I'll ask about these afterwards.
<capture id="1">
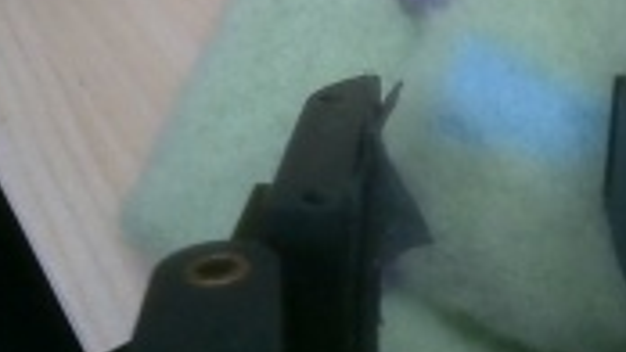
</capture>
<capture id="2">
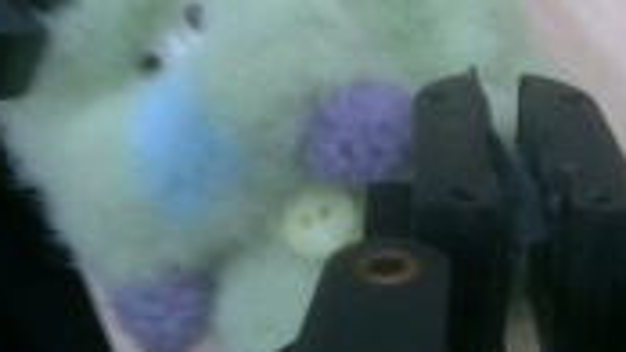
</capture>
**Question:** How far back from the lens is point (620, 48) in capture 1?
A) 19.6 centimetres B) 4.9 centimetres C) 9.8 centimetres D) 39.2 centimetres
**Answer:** C

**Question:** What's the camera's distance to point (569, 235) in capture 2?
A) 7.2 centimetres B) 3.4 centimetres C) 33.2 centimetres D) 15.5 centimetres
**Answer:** A

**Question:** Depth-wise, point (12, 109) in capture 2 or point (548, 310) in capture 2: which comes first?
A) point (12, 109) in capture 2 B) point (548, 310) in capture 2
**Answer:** B

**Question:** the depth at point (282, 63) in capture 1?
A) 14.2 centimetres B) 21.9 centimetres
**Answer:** A

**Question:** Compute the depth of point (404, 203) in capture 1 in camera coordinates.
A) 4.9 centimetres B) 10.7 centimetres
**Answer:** B

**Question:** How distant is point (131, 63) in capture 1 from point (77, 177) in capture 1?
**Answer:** 2.3 centimetres

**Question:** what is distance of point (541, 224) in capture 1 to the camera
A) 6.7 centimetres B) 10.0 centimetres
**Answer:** B

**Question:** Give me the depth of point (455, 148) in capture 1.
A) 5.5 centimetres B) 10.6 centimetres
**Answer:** B

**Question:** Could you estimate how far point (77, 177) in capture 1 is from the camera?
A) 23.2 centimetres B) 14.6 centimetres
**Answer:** B

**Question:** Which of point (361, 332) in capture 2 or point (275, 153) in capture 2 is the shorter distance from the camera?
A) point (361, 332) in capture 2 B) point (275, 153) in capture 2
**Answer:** A

